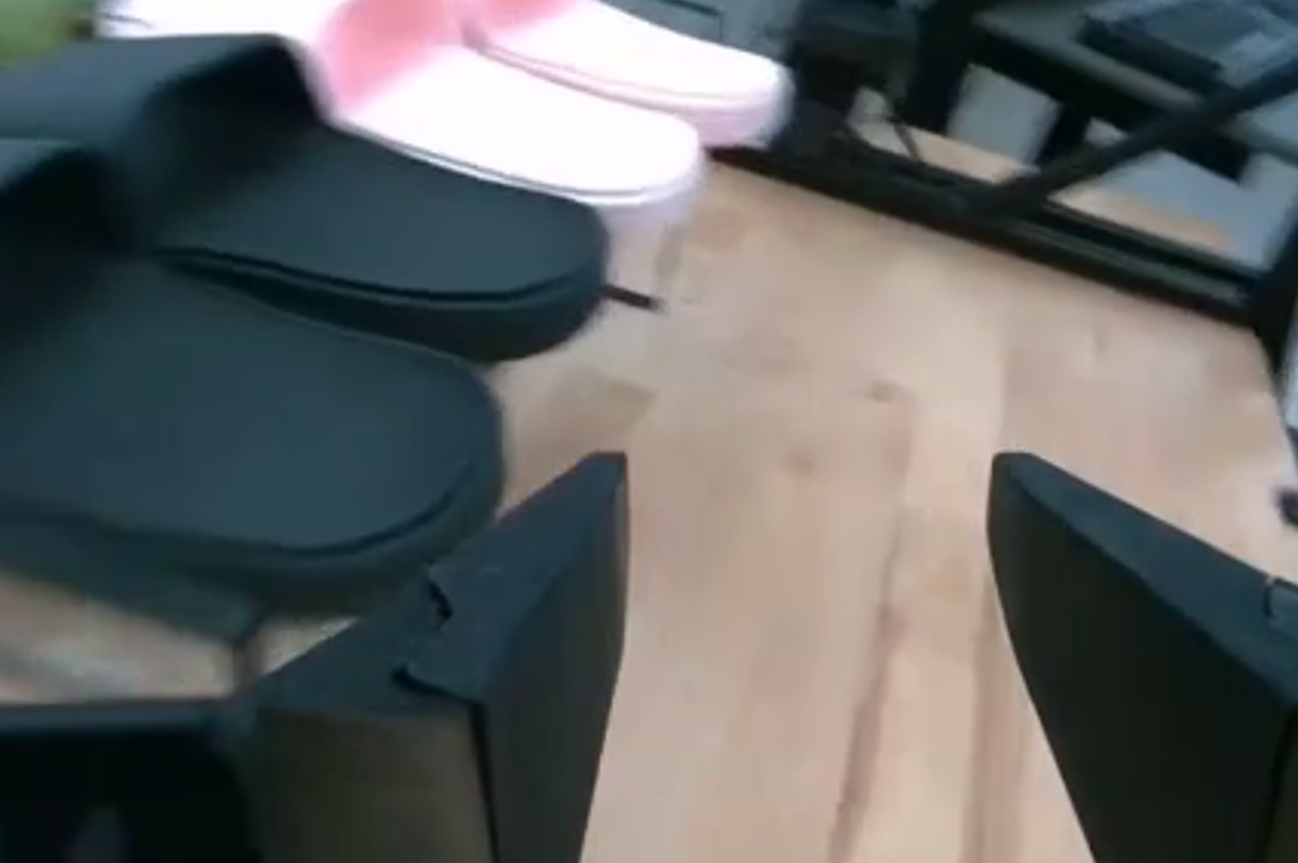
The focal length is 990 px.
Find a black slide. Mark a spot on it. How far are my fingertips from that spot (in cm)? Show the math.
Where the fingertips would meet: at (822, 505), depth ≈ 11.0 cm
Black slide: at (448, 261), depth ≈ 29.7 cm
Ahead = object depth − fingertip depth = 29.7 − 11.0 = 18.7 cm
Right of the fingertips ≈ -9.5 cm
Down from the fingertips ≈ -4.0 cm
Distance = √(ahead² + right² + down²) = √(18.7² + (-9.5)² + (-4.0)²) = 21.4 cm
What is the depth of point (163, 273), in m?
0.269
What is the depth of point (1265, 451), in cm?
61.7
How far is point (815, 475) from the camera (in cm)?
51.6
